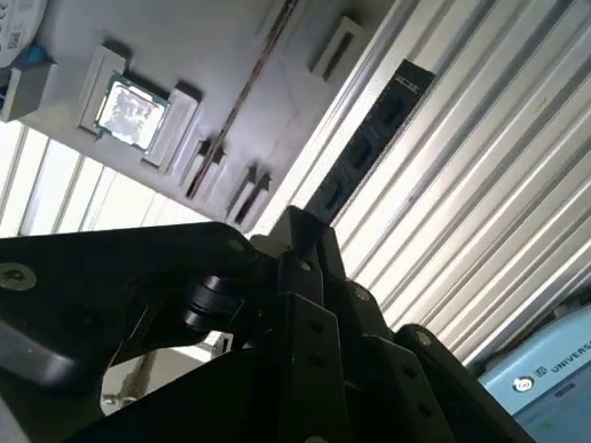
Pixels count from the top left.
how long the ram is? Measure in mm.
Around 54 millimetres, longest side.
